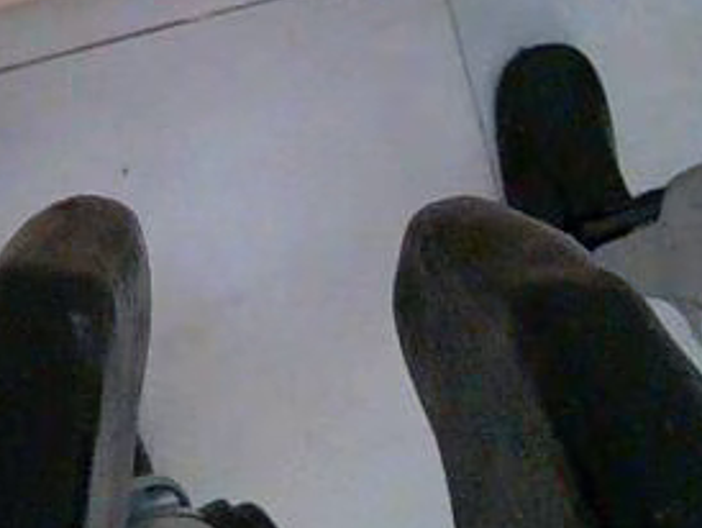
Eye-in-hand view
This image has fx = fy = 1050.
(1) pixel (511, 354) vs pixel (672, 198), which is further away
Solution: Pixel (672, 198).
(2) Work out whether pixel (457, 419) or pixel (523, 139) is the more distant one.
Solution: Pixel (523, 139).
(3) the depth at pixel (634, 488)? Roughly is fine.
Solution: Roughly 66mm.
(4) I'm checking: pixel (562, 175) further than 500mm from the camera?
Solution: Yes.
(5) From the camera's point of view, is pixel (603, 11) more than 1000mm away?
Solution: No.
